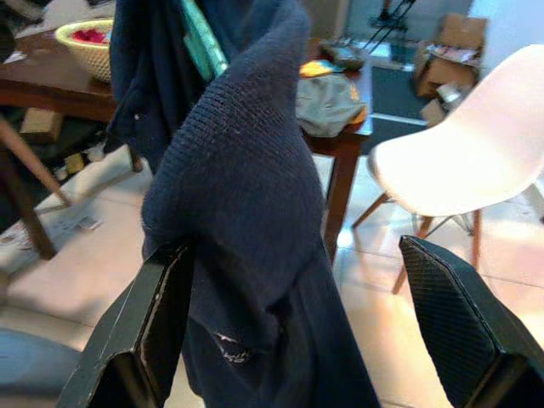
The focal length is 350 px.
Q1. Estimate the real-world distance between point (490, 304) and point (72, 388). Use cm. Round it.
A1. About 8cm.

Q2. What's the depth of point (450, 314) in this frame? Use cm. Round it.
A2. Approximately 8cm.

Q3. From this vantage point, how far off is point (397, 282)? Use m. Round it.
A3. It's 1.13m away.

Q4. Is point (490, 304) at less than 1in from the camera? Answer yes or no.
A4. No.

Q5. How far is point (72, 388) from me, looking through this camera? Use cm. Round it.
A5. 6cm, roughly.

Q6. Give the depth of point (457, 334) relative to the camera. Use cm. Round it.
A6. Point (457, 334) sits about 8cm away.

